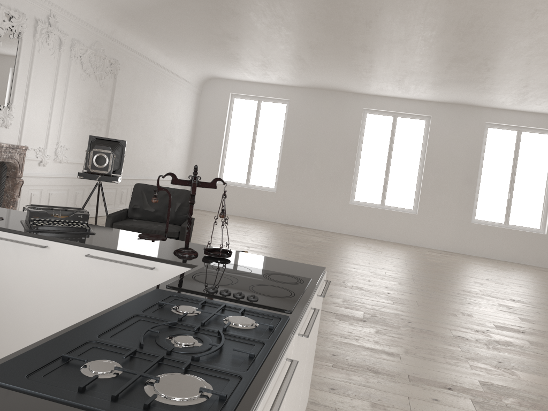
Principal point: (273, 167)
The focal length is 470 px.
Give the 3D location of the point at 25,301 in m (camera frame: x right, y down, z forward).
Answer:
(-1.31, 0.70, 2.49)

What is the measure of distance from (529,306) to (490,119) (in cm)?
656

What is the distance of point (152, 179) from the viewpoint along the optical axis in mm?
11406

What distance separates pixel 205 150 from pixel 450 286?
8.14m

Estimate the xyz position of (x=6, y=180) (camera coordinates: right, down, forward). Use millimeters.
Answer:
(-3660, 177, 6476)

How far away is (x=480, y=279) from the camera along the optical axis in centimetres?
862

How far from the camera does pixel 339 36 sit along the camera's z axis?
26.3 ft

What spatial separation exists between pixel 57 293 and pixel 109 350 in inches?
57.3

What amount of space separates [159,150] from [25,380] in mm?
10980

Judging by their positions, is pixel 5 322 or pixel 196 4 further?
pixel 196 4

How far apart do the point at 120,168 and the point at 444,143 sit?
8.76 metres

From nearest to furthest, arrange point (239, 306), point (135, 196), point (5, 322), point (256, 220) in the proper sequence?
point (239, 306)
point (5, 322)
point (135, 196)
point (256, 220)

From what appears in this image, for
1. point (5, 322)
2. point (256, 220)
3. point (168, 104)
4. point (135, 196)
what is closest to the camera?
point (5, 322)

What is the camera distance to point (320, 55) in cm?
946

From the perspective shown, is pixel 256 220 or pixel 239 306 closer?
pixel 239 306

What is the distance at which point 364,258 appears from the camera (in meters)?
9.00

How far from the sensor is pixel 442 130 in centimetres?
1240

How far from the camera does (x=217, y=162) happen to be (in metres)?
13.6

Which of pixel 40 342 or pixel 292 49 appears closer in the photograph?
pixel 40 342

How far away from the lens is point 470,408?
10.5 ft

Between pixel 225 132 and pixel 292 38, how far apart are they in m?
5.52

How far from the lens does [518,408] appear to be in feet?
10.9

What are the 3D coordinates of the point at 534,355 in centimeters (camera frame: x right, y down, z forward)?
(253, 182, 459)
